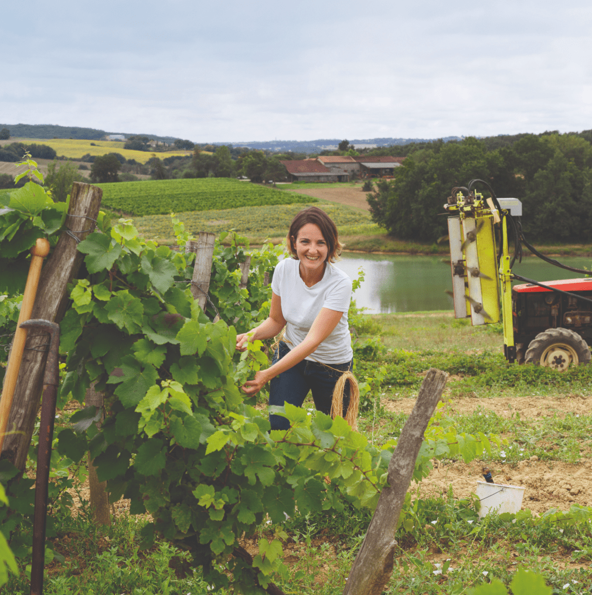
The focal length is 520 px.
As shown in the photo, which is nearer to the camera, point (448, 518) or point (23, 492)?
point (23, 492)

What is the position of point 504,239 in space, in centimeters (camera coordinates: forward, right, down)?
(694, 276, -76)

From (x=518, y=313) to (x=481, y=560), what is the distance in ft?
19.9

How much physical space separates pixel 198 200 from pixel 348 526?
62219 mm

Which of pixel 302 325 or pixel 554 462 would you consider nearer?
pixel 302 325

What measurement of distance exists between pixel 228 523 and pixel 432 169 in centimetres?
4493

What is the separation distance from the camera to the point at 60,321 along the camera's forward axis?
188 cm

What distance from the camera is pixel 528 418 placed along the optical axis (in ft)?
16.9

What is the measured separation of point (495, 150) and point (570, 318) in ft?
137

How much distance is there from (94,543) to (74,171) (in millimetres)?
48332

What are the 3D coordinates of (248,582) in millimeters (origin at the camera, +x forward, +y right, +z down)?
(2047, -186, 1110)

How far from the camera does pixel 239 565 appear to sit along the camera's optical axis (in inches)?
80.0

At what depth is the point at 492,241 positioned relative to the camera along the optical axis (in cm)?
695

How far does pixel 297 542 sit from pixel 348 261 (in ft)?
106

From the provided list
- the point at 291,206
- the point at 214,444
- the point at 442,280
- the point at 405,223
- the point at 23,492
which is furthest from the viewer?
the point at 291,206

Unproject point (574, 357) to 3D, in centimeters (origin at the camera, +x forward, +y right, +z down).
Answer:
(739, 392, 85)

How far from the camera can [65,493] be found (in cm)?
286

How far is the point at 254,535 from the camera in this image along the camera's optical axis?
3.00 metres

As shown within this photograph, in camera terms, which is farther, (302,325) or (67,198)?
(302,325)

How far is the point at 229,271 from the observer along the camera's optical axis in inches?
232

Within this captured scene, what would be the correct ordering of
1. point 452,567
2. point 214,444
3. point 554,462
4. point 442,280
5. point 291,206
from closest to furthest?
1. point 214,444
2. point 452,567
3. point 554,462
4. point 442,280
5. point 291,206

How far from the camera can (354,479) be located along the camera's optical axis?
194cm

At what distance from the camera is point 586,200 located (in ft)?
128
